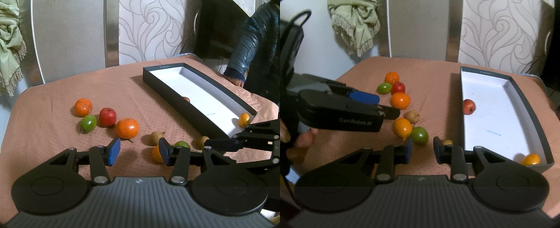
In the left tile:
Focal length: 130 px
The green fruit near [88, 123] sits 21.6 cm from the camera.
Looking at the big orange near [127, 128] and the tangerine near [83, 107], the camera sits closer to the big orange.
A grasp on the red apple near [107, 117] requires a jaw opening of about 3.3 cm.
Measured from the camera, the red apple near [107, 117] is 22.6 cm away.
